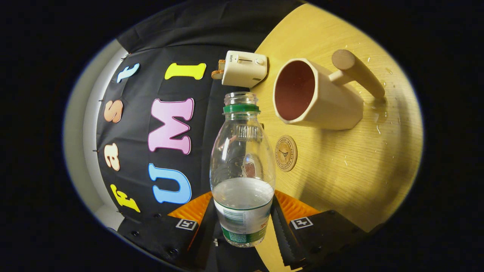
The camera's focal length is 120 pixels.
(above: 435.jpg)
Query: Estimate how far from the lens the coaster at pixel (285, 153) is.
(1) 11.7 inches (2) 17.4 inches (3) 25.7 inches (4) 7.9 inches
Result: 1
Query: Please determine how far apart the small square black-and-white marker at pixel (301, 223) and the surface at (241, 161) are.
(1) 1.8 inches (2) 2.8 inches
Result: 2
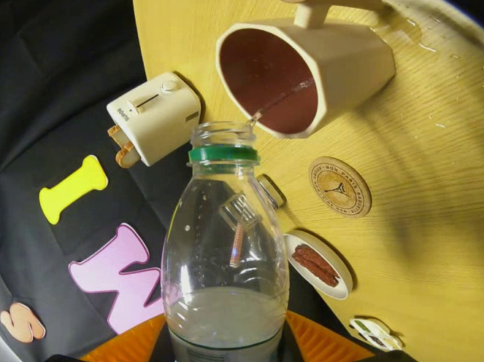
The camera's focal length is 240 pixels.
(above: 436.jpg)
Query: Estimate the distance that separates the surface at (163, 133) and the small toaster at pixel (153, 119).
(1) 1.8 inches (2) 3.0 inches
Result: 1
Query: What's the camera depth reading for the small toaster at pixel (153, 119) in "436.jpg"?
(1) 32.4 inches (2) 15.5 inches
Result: 2
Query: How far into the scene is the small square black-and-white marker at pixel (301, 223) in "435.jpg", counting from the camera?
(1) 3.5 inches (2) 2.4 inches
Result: 2
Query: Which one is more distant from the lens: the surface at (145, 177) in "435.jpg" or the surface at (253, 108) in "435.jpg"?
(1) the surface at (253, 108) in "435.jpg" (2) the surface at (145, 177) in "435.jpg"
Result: 2
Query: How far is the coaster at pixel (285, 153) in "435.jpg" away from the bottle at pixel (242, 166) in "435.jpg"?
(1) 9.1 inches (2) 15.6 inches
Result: 1
